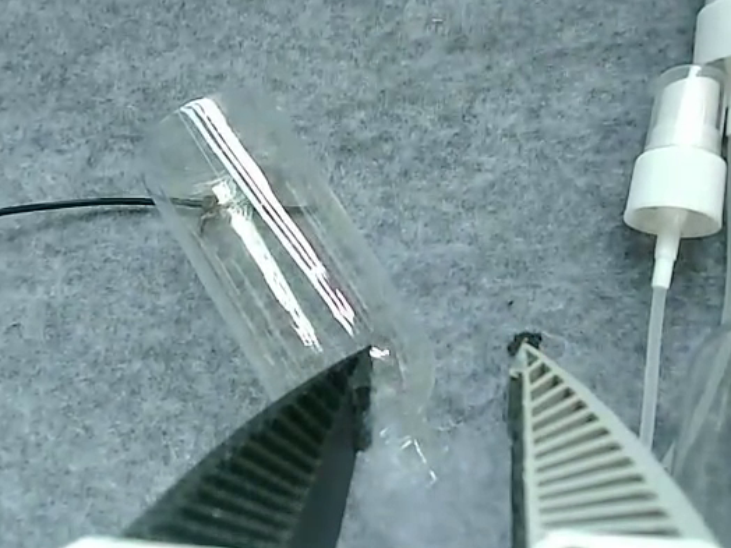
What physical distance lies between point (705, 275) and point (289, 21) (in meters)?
0.15

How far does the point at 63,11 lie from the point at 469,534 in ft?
0.71

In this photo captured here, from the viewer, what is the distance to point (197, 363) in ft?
0.62

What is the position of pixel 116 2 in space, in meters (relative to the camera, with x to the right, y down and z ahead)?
(-0.085, -0.093, 0.221)

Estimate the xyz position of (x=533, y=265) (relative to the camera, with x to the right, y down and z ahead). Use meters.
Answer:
(0.047, -0.002, 0.173)

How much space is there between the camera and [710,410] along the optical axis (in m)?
0.16

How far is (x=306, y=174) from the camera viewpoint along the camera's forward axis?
7.62 inches

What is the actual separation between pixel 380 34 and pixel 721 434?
14.9 cm

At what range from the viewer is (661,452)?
0.518ft

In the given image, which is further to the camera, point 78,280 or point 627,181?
point 78,280

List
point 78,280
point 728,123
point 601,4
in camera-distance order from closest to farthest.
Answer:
1. point 728,123
2. point 601,4
3. point 78,280

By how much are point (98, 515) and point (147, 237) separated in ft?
0.28

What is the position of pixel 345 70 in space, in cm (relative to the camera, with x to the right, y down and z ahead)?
(-0.6, -6.4, 19.7)

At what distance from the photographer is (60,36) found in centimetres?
22.4

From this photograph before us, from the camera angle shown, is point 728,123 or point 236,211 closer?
point 728,123

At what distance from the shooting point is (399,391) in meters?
0.17

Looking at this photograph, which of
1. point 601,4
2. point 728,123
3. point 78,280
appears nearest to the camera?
point 728,123

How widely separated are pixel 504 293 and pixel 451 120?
0.05 metres

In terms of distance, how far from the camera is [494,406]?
0.552 feet

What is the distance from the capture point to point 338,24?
20.1 centimetres

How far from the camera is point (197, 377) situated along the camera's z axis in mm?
189

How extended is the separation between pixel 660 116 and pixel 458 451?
102mm
